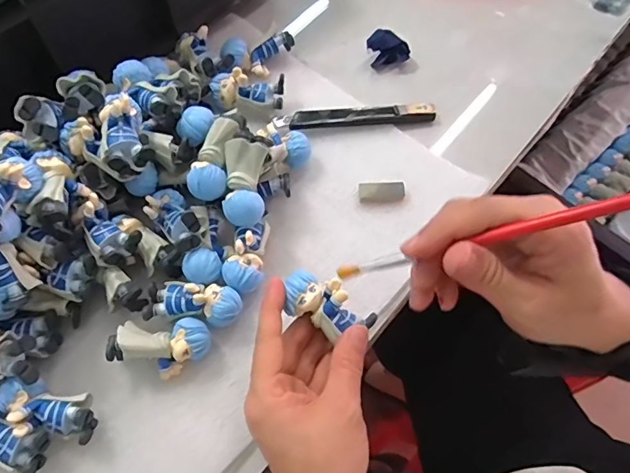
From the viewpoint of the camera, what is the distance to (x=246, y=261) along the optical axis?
0.316 m

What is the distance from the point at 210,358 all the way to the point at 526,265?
202mm

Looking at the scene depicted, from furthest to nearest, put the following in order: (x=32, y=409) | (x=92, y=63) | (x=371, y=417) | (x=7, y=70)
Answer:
(x=371, y=417), (x=92, y=63), (x=7, y=70), (x=32, y=409)

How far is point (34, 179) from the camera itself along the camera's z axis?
0.896 ft

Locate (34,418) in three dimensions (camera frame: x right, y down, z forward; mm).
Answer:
(-172, 111, 269)

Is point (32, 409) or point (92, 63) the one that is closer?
point (32, 409)

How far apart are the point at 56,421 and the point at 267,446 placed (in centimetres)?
13.3

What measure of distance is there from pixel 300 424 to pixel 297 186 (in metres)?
0.190

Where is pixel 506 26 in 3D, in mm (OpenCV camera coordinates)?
(174, -193, 459)

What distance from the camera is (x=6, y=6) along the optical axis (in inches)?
11.85

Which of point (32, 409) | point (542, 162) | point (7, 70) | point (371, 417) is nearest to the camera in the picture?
point (32, 409)

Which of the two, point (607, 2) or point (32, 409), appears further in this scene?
point (607, 2)

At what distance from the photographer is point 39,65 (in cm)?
33.9

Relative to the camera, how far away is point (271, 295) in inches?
11.09

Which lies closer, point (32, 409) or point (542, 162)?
point (32, 409)

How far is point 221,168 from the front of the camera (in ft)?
1.068

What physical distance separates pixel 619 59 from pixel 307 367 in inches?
25.73

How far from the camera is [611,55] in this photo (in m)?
0.688

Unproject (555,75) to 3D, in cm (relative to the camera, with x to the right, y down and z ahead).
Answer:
(21.2, -14.2, 44.4)

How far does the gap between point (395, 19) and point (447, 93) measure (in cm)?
9.1

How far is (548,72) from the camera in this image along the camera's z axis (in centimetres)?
44.5

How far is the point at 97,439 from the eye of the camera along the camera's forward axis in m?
0.282

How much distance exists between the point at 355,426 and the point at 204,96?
0.286 m
